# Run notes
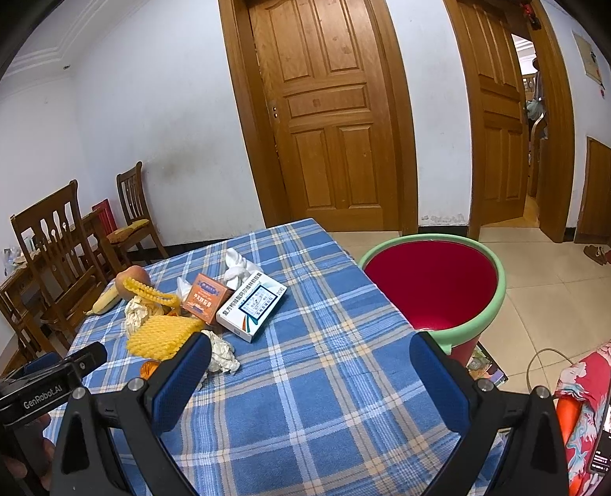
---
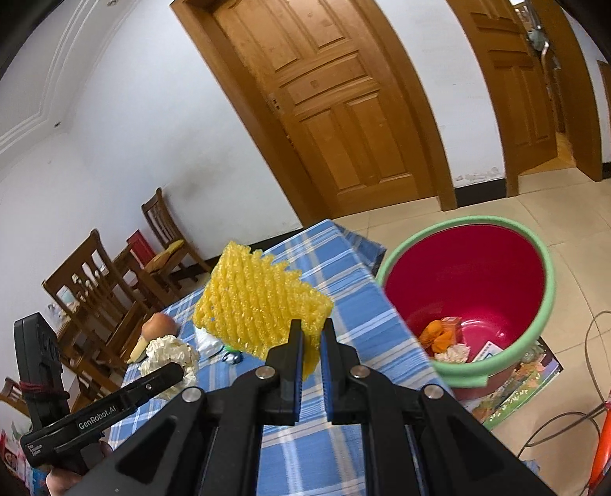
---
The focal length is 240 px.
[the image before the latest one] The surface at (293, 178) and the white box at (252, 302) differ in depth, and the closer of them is the white box at (252, 302).
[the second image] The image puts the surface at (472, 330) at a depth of 387 millimeters.
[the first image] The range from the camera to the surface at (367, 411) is 160 millimeters.
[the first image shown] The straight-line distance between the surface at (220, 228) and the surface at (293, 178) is 643 millimeters.
